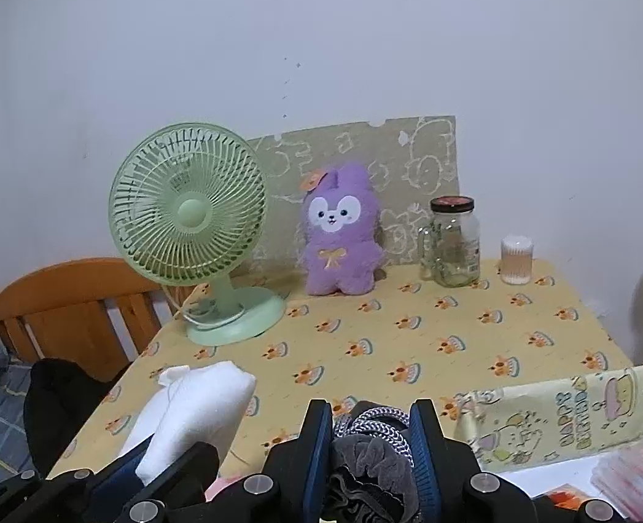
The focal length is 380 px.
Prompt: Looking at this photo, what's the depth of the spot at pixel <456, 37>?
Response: 0.563 metres

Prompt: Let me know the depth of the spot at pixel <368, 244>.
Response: 0.629 metres

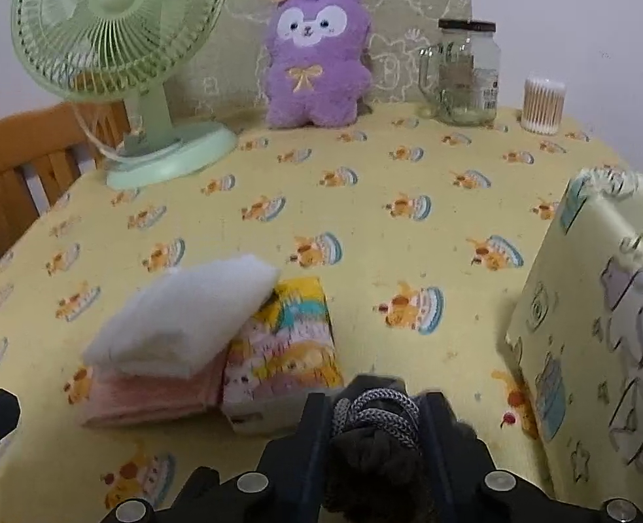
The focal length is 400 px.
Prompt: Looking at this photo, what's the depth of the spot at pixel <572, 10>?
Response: 0.444 metres

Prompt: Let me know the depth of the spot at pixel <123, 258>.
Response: 0.299 metres

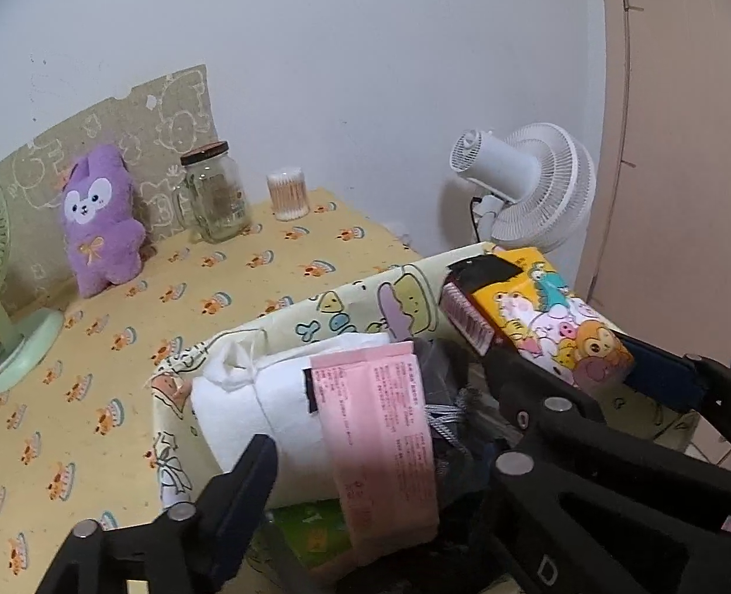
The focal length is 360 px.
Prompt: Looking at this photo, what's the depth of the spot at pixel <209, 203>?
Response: 0.472 metres

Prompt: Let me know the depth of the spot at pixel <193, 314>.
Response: 0.355 metres

